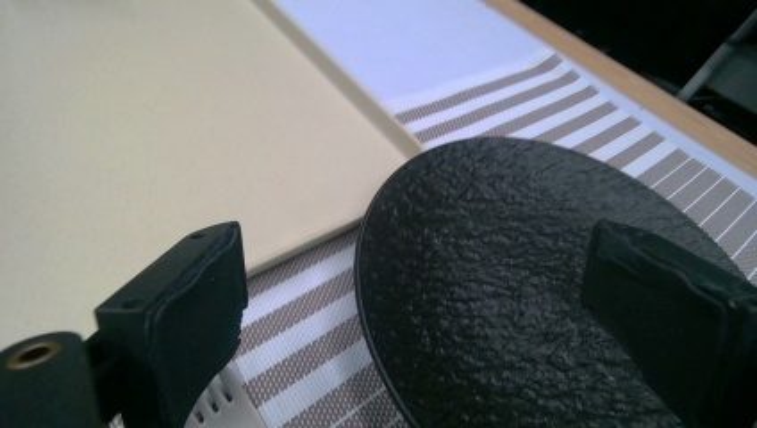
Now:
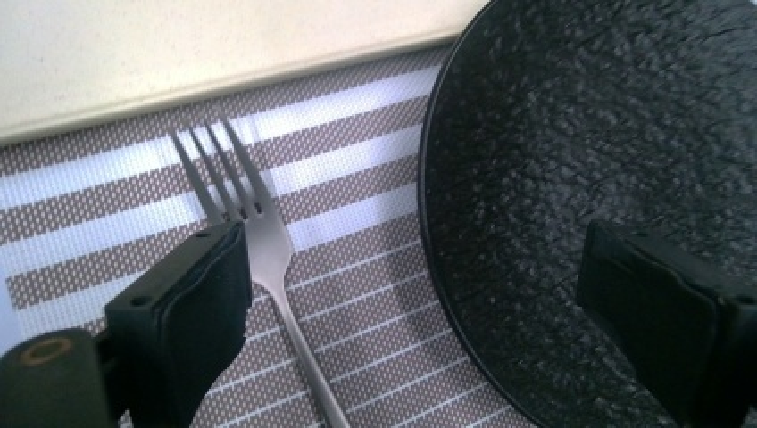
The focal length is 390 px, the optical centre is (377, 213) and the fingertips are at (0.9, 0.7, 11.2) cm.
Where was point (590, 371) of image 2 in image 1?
out of view
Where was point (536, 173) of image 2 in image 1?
[463, 296]
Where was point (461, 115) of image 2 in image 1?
[383, 267]
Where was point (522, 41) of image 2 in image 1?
[413, 207]
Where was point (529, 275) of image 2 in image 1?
[493, 385]
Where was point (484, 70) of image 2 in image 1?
[391, 232]
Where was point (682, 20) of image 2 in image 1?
[520, 166]
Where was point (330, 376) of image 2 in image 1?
out of view
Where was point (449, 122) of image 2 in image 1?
[375, 275]
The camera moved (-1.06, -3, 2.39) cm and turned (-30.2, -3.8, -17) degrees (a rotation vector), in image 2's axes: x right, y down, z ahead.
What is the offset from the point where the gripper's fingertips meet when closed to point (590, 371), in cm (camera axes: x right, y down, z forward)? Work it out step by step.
Same point in image 1: out of view, so can't triangulate
Depth by eye ≈ 15.3 cm
Right of the camera = (x - centre x) × depth / focal length = (590 - 377) × 15.3 / 390 = 8.4 cm
Down from the camera = (y - centre y) × depth / focal length = (371 - 213) × 15.3 / 390 = 6.2 cm
Offset = (right, down, depth) - fingertips = (8.4, 6.2, 15.3) - (0.9, 0.7, 11.2) = (7.5, 5.5, 4.1) cm
Between the fingers? no
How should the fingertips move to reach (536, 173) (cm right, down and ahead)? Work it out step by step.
Same point in image 1: (463, 296)
Lens distortion: small
With the camera's turn undone = (463, 296) rotated by (30.2, 3.8, 17) degrees = (494, 115)
Shift in y = 115 - 173 = -58 px
Pixels from centre = 115 - 213 = -98 px
Depth = (focal length × move down - pixels from centre × move ahead) / shift = (390 × (-3) - (-98) × 2.39) / (-58) = (-1170 - (-234.22)) / (-58) = -935.78 / (-58) = 16.1 cm
Right of the camera = (x - centre x) × depth / focal length = (536 - 377) × 16.1 / 390 = 6.6 cm
Down from the camera = (y - centre y) × depth / focal length = (173 - 213) × 16.1 / 390 = -1.7 cm
Offset = (right, down, depth) - fingertips = (6.6, -1.7, 16.1) - (0.9, 0.7, 11.2) = (5.7, -2.4, 4.9) cm
Between the fingers? no
